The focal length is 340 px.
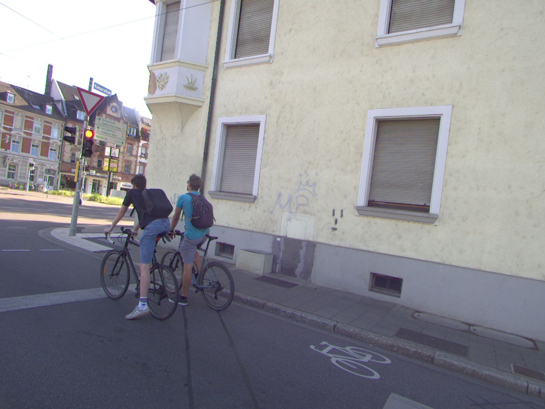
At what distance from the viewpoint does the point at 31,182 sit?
5220 cm

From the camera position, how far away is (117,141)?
1106cm

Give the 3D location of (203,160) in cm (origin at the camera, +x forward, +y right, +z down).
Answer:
(915, -187, -116)

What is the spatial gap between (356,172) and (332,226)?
1175 millimetres

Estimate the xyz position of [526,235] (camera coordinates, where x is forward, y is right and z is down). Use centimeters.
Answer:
(533, 407, 48)

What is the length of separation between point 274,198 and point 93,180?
198 feet

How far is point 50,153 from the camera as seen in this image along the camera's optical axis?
55928mm

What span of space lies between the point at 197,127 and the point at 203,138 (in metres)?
0.41

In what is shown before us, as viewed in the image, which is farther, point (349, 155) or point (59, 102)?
point (59, 102)

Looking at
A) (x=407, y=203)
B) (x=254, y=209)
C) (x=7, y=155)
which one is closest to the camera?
(x=407, y=203)

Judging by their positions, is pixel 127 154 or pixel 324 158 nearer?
pixel 324 158

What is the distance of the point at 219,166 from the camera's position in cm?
893

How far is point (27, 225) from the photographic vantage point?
11.4 meters

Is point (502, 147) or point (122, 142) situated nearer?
point (502, 147)

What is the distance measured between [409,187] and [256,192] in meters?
3.46

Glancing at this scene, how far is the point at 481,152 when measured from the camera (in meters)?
5.77

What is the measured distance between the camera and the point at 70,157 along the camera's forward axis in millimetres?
56443

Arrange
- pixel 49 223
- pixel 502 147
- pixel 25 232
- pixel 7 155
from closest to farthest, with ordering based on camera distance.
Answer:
pixel 502 147 → pixel 25 232 → pixel 49 223 → pixel 7 155

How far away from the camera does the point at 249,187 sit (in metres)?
8.50

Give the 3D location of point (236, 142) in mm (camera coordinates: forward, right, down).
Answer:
(8839, -933, -1541)

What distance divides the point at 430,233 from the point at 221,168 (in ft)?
17.4

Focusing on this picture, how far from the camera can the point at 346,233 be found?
22.7 ft

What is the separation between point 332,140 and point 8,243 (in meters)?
7.90
